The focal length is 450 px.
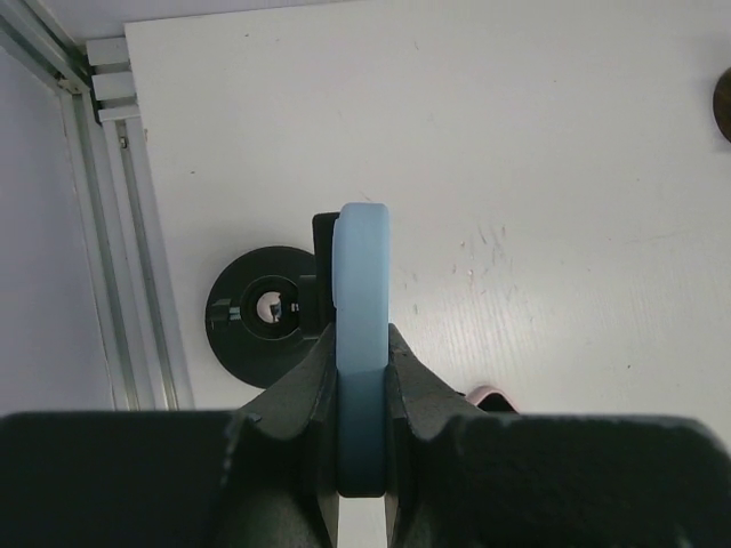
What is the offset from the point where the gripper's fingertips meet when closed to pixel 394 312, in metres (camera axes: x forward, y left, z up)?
(0.230, -0.024, -0.009)

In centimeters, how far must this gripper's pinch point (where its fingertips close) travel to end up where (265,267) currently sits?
21.7

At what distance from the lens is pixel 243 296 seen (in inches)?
13.49

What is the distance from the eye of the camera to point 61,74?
366 mm

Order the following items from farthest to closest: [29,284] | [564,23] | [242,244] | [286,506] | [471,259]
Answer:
1. [564,23]
2. [471,259]
3. [242,244]
4. [29,284]
5. [286,506]

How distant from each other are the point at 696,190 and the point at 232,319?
0.446m

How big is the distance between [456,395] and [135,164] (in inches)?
14.57

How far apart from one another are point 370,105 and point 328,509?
36.1cm

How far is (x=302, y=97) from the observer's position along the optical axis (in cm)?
38.0

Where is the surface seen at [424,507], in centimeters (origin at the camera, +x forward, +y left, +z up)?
(5.5, -0.7, -2.8)

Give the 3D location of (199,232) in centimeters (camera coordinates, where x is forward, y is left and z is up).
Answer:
(36.1, 13.6, 3.9)

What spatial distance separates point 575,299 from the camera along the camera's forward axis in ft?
1.325

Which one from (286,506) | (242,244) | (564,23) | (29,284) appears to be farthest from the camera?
(564,23)

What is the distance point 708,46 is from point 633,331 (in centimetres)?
29.7

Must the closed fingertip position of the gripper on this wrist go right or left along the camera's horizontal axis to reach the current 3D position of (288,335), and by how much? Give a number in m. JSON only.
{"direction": "left", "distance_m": 0.060}

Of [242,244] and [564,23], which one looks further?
[564,23]

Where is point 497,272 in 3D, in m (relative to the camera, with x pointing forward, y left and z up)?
(0.395, -0.114, 0.008)

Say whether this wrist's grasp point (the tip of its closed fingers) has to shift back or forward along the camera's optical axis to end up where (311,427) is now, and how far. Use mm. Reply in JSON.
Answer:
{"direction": "back", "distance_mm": 82}

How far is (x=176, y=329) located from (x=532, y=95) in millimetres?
375

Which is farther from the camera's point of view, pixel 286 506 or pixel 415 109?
pixel 415 109

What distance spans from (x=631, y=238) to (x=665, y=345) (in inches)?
4.14

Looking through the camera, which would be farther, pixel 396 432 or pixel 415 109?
pixel 415 109

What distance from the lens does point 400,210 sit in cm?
38.5

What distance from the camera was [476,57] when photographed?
15.93 inches

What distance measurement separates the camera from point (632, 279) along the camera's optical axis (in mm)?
414

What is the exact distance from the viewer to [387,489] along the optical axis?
0.319 feet

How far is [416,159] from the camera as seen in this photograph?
390mm
